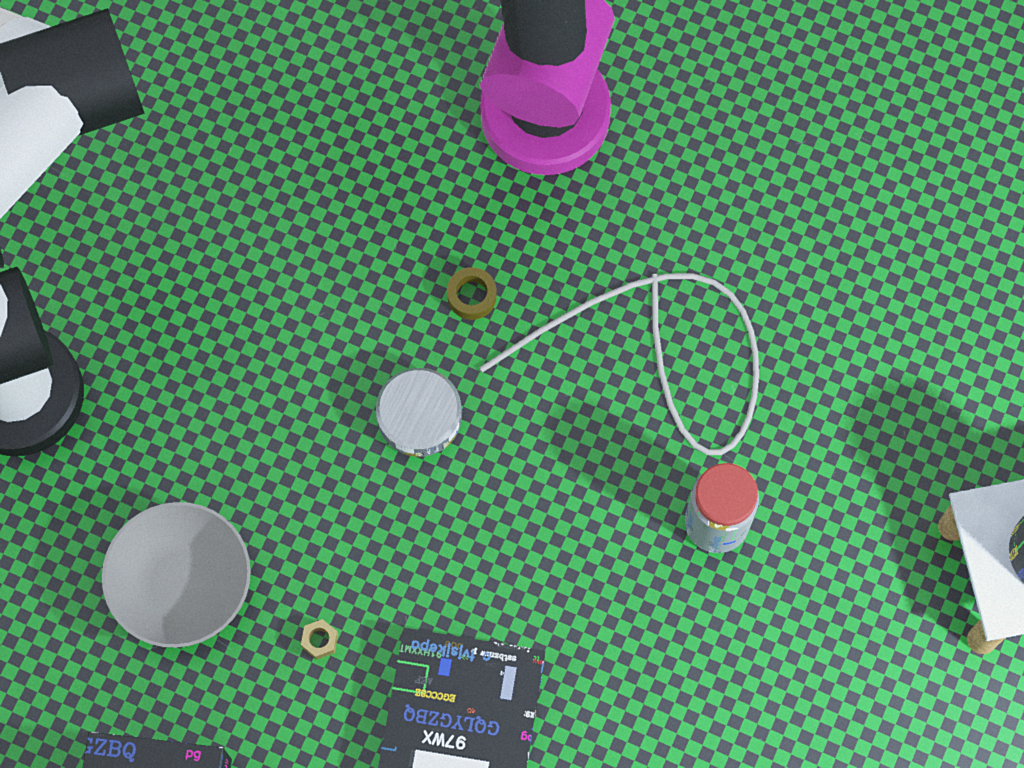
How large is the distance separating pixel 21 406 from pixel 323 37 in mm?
519

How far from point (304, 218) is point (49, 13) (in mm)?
363

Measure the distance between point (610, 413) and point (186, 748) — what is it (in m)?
0.54

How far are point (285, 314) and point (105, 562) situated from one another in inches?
12.47

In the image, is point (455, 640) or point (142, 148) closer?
point (455, 640)

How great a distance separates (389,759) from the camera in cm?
225.5

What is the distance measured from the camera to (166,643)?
2.28 metres

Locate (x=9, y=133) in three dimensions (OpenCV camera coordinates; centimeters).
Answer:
(-43.8, -21.8, 206.1)

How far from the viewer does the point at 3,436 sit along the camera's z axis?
7.684 feet

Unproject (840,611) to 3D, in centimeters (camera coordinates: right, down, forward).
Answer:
(32.3, 22.4, 232.6)

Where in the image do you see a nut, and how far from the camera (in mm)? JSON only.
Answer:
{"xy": [311, 631], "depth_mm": 2304}

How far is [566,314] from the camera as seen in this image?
7.915 feet

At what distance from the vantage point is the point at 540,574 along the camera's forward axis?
233.7 centimetres

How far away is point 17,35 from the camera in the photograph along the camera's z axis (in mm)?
2130

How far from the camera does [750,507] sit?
223.6 centimetres

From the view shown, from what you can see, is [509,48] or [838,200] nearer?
[509,48]

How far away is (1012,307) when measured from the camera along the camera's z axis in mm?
2421
